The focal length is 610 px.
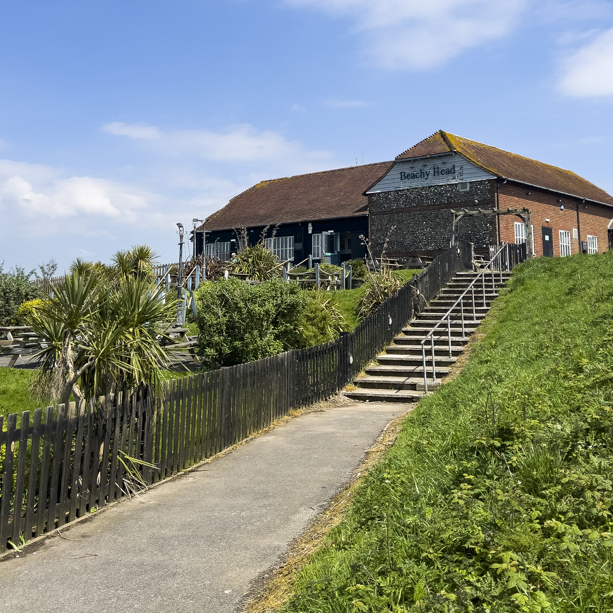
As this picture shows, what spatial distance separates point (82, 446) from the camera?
7.25 m

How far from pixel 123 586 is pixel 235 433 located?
16.4 feet

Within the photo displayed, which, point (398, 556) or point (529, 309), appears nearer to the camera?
point (398, 556)

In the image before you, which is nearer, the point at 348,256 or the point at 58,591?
the point at 58,591

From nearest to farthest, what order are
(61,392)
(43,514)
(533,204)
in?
(43,514) → (61,392) → (533,204)

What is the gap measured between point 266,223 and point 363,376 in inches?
1100

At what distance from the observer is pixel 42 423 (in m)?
6.63

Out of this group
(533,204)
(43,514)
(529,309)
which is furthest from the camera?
(533,204)

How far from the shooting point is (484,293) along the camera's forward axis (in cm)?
1986

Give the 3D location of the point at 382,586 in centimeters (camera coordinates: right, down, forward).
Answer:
(51, 187, 411)

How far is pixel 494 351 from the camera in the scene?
12.8m

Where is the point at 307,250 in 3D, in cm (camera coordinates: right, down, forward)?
(9, -367, 3988)

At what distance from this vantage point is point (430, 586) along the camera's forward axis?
159 inches

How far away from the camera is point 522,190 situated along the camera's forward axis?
3384 cm

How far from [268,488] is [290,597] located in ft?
10.5

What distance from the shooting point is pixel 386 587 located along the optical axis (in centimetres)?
403

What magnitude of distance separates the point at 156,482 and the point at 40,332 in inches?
99.4

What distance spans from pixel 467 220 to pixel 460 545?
30640 millimetres

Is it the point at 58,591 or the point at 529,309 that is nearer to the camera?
the point at 58,591

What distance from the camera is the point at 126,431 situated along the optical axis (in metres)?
7.89

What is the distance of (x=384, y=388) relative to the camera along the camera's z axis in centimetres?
1425

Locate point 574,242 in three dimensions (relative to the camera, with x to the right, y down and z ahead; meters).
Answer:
(16.79, -4.01, 37.43)

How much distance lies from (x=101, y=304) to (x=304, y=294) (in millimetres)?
8269
